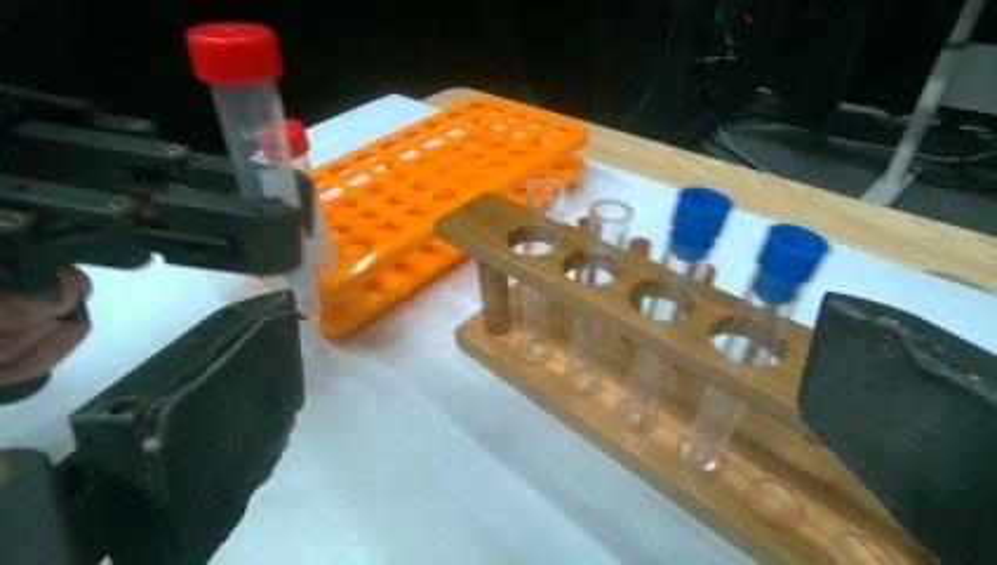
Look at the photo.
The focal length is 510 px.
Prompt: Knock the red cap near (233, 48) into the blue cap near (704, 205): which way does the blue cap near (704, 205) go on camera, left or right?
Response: Right

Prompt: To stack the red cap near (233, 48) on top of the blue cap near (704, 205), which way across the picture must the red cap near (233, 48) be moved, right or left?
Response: Right

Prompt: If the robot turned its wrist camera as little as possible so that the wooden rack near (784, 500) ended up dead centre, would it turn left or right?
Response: Right

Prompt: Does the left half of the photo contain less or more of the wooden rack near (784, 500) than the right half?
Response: Less

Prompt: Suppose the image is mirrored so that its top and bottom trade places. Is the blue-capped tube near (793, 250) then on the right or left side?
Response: Right

